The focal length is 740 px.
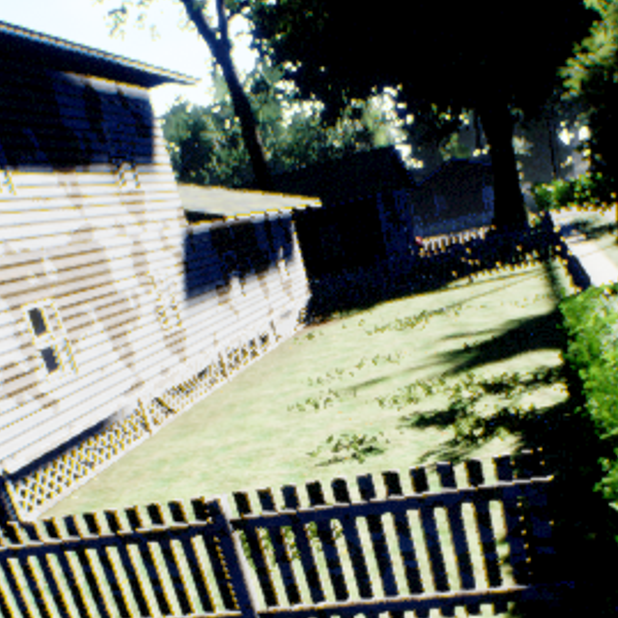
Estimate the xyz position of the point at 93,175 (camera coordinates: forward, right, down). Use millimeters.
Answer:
(17622, -4776, -2739)

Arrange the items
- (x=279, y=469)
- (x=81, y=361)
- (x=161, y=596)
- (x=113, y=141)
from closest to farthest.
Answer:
1. (x=161, y=596)
2. (x=279, y=469)
3. (x=81, y=361)
4. (x=113, y=141)

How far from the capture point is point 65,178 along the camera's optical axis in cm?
1656

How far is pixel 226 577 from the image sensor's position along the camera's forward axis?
6944 mm

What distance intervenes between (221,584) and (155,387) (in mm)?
11056

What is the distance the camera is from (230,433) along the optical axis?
1586cm

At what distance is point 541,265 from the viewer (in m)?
31.8

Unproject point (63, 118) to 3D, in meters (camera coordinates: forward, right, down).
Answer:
(17.07, -5.18, -3.80)

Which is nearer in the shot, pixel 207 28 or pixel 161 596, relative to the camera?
pixel 161 596

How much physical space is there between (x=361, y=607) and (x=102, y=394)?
34.3ft

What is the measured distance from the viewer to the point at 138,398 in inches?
674

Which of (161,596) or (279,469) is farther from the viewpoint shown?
(279,469)

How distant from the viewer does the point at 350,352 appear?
22111 millimetres

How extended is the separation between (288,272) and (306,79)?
2510 centimetres

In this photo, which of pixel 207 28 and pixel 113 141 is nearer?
pixel 113 141

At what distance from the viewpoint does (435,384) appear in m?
15.6

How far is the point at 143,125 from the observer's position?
20.6 metres

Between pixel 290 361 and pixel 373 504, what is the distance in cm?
1672

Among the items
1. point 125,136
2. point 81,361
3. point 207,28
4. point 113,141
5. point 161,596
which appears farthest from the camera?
point 207,28

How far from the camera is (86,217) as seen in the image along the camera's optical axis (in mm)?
16928

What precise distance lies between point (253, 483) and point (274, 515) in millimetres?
5532

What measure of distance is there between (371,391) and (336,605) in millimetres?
10026

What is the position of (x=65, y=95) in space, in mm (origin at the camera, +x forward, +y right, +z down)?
(17386, -5189, -4330)
